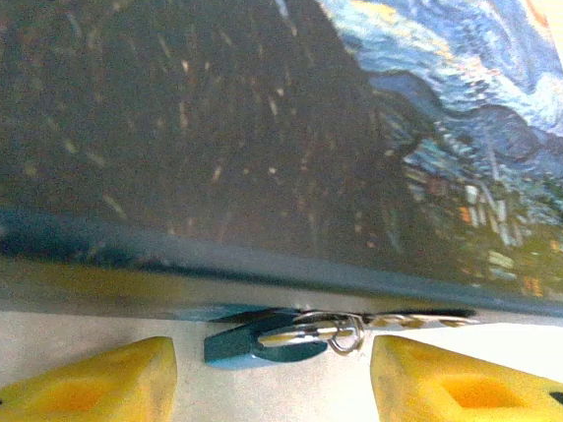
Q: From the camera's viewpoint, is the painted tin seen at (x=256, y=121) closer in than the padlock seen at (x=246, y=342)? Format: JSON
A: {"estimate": true}
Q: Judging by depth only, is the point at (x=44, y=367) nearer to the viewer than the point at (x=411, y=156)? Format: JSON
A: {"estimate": false}
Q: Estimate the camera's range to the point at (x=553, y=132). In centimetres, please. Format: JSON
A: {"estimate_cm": 10.6}
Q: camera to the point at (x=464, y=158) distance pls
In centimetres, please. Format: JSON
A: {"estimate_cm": 6.9}
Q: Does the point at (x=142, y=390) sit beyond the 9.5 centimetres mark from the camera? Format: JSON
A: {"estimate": false}
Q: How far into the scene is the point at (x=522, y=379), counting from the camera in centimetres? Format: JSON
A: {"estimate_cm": 6.9}
